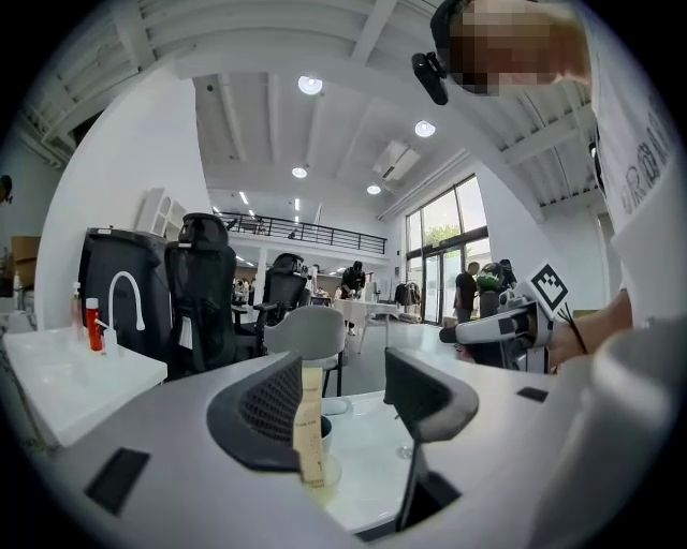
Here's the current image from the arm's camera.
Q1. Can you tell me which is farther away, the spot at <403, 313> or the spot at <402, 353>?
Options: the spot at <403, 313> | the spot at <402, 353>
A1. the spot at <403, 313>

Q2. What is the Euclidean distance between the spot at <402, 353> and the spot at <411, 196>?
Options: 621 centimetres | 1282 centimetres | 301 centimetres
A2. 621 centimetres

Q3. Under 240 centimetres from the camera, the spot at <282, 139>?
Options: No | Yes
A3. No

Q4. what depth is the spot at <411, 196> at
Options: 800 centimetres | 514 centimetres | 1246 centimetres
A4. 514 centimetres

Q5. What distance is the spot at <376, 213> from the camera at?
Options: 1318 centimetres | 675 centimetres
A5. 675 centimetres

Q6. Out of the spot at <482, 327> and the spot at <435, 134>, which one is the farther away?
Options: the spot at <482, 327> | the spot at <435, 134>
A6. the spot at <435, 134>

